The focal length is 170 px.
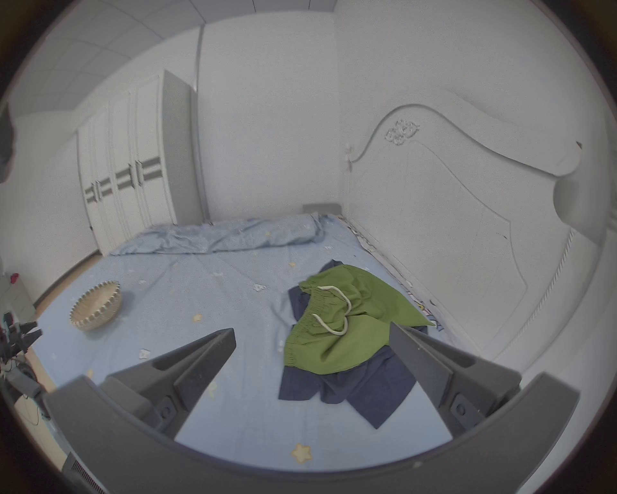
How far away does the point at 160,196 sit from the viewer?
1.168m

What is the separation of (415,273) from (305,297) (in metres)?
0.403

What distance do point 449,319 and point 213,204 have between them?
7.123 ft

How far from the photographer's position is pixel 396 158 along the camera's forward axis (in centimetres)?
57.9

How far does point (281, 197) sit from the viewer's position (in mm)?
1797

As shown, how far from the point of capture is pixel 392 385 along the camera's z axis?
25.5 cm

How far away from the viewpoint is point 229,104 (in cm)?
131.5

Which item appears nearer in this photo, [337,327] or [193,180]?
[337,327]

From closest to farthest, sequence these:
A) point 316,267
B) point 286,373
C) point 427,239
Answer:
1. point 286,373
2. point 427,239
3. point 316,267

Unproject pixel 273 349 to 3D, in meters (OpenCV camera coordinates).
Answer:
(-0.081, 0.247, 0.363)

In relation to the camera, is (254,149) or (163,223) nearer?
(163,223)

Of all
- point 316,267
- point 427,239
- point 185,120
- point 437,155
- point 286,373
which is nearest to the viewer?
point 286,373

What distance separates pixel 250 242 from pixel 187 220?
3.636ft

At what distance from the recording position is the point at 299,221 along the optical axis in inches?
40.26

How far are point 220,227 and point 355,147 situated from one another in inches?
41.00

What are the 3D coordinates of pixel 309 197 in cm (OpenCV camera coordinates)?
(2.6, -55.6, 182.3)

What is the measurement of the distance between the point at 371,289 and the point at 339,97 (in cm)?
184.9

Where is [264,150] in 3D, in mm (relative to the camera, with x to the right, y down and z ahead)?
(-448, -1026, 1578)

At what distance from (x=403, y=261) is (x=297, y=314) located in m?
0.458

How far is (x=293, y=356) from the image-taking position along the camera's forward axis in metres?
0.311

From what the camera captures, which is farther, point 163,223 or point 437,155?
point 163,223

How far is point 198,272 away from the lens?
2.155 feet

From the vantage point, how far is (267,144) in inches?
61.30
